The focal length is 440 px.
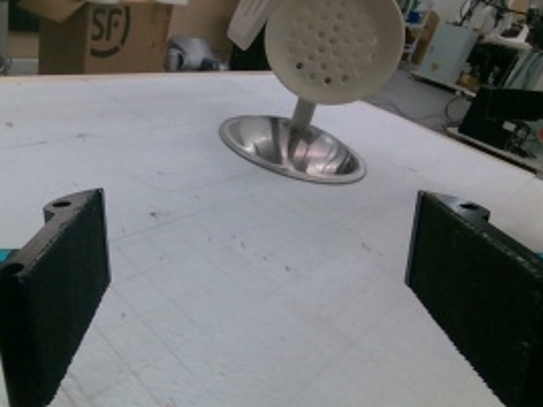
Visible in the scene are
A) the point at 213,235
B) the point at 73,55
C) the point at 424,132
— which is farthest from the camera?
the point at 73,55

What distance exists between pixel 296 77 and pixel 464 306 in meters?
0.34

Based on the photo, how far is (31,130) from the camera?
0.32 m

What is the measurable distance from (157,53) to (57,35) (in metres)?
0.46

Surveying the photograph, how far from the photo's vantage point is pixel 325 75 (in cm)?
39.9

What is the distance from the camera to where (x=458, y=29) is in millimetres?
4006

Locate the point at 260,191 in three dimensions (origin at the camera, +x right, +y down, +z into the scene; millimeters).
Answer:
(-10, -9, 342)

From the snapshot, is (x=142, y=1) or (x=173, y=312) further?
(x=142, y=1)

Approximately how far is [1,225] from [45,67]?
5.993 feet

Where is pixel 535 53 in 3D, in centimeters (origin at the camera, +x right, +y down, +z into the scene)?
(187.2, -107.4, 336.7)

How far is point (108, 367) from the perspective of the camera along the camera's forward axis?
171 mm

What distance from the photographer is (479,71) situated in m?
4.05

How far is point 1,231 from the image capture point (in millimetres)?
218

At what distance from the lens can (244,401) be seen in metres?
0.18

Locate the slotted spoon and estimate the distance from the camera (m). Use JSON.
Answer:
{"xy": [333, 41], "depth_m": 0.390}

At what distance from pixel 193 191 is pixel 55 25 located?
5.619 ft

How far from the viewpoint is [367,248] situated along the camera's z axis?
314 millimetres

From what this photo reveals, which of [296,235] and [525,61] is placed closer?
[296,235]
